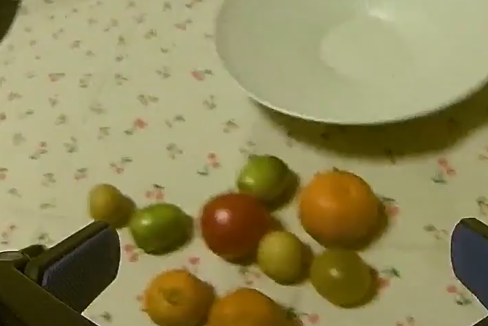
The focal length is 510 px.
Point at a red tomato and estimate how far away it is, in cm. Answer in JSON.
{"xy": [234, 220], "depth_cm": 25.5}
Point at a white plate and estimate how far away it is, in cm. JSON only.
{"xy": [352, 28], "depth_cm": 39.1}
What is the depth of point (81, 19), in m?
0.437
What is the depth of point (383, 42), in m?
0.377
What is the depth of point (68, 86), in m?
0.372
